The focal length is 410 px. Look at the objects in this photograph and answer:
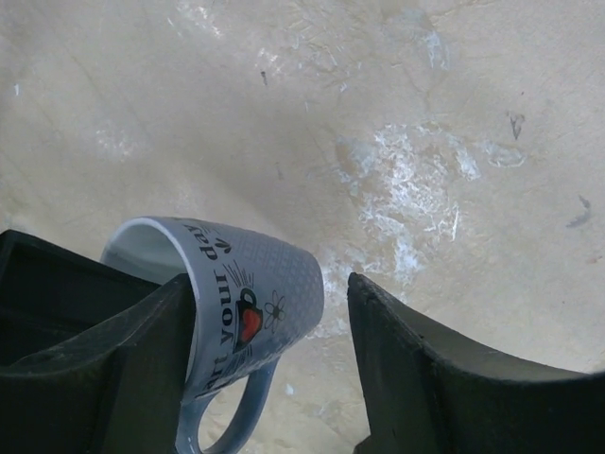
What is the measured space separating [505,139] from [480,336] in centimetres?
13.2

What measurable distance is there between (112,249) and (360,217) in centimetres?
16.8

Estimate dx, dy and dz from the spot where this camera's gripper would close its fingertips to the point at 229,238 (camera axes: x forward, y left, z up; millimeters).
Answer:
(1, 15, 24)

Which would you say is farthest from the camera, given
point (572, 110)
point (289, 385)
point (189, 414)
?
point (289, 385)

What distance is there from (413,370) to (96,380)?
0.057 metres

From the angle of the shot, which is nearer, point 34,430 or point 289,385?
point 34,430

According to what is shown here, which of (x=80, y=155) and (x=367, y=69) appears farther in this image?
(x=80, y=155)

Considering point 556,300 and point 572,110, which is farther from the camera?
point 556,300

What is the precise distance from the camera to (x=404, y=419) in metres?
0.086

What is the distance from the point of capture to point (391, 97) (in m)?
0.260

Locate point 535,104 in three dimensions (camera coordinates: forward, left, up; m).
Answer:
(0.254, -0.139, 0.073)

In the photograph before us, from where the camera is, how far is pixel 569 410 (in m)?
0.044

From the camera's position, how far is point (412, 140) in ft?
0.868

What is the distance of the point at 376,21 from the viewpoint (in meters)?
0.252

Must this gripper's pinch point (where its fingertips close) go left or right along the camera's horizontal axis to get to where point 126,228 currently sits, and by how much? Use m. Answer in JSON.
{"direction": "left", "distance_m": 0.054}

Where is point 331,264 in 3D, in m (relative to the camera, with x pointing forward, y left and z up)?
(0.286, -0.019, -0.026)

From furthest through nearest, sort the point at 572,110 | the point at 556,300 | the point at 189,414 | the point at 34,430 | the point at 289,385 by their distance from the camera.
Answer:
1. the point at 289,385
2. the point at 556,300
3. the point at 572,110
4. the point at 189,414
5. the point at 34,430

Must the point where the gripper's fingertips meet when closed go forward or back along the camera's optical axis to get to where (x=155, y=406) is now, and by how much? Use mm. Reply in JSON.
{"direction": "back", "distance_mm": 55}

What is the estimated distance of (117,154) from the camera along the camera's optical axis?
0.283 m

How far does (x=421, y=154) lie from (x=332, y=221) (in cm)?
7.1

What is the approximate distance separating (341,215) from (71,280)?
0.178m

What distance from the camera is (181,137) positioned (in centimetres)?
27.6

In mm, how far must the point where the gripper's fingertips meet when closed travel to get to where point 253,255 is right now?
19

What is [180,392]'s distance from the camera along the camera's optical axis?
116mm

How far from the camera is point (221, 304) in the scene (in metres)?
0.129

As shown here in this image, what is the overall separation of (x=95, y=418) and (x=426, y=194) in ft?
0.795

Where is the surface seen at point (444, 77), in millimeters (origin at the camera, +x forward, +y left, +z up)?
(255, -86, 91)
